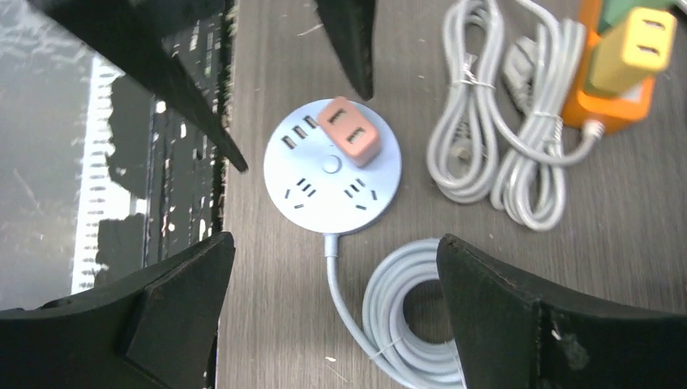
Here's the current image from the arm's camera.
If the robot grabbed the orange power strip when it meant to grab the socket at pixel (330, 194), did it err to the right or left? Right.
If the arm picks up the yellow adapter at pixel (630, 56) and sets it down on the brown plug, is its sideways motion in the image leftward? Yes.
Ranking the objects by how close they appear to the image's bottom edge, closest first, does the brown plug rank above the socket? No.
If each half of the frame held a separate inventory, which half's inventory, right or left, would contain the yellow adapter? Right.
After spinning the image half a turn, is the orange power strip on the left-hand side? Yes.
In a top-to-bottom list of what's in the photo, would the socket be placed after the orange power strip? Yes.
